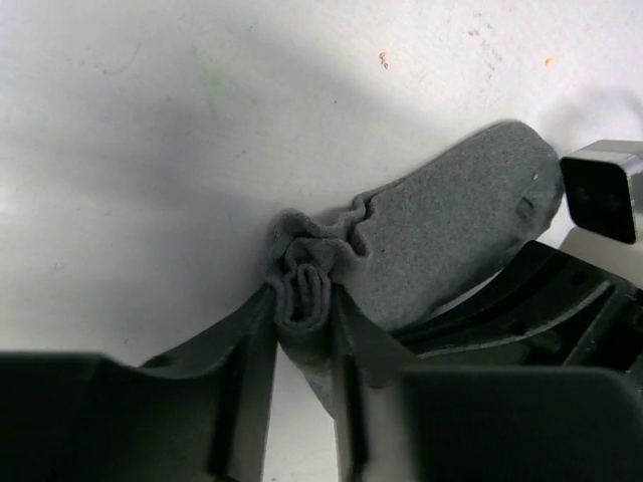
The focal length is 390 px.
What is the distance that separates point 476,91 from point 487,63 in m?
0.012

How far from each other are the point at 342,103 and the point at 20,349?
12.7 centimetres

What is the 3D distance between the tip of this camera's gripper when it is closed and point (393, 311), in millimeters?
52

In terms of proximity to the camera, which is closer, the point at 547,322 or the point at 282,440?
the point at 547,322

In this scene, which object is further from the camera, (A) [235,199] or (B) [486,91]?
(B) [486,91]

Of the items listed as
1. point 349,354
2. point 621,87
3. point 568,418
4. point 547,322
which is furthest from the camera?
point 621,87

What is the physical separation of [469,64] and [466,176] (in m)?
0.048

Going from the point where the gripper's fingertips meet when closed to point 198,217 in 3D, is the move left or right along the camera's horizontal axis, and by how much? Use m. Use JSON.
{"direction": "left", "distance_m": 0.033}

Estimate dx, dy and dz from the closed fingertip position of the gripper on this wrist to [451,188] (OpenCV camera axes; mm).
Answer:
(66, -43, 30)

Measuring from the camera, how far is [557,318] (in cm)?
16.5

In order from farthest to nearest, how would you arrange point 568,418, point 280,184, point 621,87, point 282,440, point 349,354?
point 621,87, point 282,440, point 280,184, point 349,354, point 568,418

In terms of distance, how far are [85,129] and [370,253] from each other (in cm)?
10.2

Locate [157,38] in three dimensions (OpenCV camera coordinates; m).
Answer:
(-0.042, -0.053, 0.101)

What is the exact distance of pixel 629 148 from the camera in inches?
7.23

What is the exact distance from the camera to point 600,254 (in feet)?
0.707

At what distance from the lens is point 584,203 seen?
203 millimetres

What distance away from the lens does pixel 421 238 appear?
0.580ft

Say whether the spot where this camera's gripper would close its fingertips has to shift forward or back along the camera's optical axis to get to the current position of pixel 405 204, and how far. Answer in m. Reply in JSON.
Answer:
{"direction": "forward", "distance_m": 0.019}

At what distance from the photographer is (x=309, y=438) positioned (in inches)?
8.01

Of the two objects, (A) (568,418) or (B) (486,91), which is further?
(B) (486,91)

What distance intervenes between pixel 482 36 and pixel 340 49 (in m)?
0.073

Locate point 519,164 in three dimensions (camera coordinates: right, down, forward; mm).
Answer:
(101, -40, 196)

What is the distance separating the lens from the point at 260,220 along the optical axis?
13.9cm

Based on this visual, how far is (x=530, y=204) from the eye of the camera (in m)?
0.207

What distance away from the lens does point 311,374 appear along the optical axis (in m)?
0.148

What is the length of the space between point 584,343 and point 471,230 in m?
0.067

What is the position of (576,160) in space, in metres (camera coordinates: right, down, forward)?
(0.130, -0.042, 0.197)
